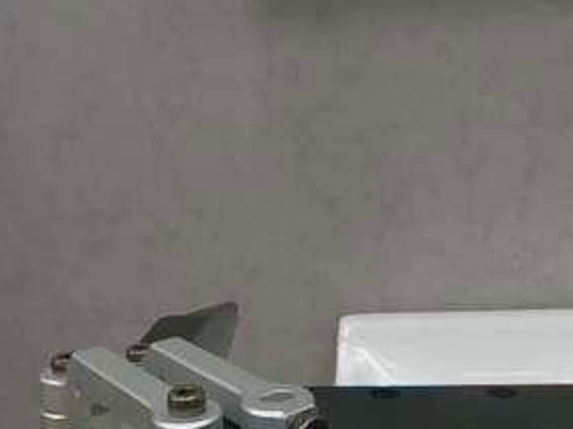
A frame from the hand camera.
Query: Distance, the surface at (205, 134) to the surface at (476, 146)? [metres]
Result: 0.21 m
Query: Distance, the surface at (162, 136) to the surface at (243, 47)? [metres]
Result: 0.10 m
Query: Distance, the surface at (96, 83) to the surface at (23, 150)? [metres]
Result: 0.08 m
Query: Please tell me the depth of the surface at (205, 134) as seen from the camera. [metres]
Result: 0.64 m
